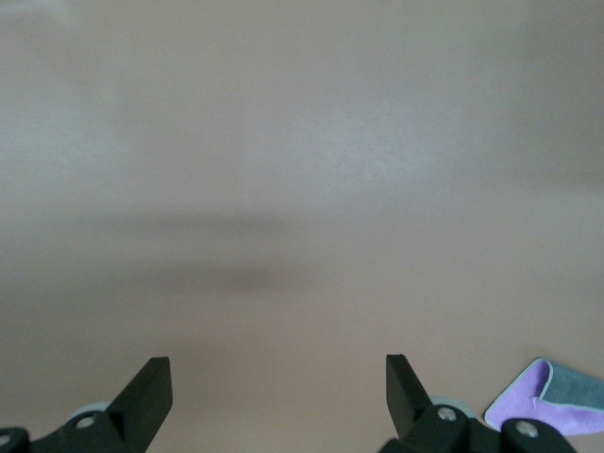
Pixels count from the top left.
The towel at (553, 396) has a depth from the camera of 0.615 m.
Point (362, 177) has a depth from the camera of 0.580 m.
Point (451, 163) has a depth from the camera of 0.575 m.
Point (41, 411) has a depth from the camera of 0.642 m.
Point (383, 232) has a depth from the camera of 0.592 m.
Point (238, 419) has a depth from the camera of 0.642 m.
